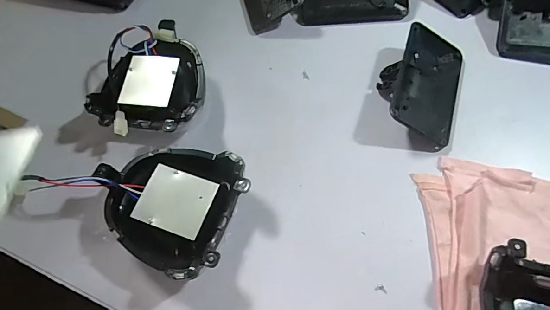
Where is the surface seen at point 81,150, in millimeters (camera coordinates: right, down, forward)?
(-246, -6, 444)

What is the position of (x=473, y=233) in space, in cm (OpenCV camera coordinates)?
(20.2, 8.0, 35.6)

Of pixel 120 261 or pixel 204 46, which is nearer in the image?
pixel 120 261

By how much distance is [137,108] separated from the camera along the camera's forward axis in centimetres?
42.1

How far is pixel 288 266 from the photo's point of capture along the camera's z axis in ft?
1.207

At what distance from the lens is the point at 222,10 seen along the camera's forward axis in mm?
543

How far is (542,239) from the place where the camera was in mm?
362

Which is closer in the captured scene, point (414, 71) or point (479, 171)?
point (479, 171)

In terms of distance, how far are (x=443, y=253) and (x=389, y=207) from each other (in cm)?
7.0

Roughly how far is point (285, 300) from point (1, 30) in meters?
0.575

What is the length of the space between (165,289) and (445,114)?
1.256 ft

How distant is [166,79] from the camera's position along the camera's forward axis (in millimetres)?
424

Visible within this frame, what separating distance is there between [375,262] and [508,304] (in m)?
0.122

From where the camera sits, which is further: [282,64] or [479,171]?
[282,64]

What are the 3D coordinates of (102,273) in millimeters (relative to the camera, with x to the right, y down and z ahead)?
(-184, 126, 372)

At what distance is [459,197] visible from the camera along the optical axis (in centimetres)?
38.5

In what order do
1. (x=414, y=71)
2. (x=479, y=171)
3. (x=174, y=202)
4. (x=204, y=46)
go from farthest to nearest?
(x=204, y=46) → (x=414, y=71) → (x=479, y=171) → (x=174, y=202)

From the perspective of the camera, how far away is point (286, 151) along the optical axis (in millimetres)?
432

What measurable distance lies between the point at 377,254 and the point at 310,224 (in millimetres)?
77

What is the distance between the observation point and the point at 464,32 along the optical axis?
0.510 m

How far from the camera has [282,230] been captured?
38.5 cm

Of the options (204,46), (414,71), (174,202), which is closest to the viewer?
(174,202)

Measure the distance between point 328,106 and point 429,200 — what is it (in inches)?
6.63
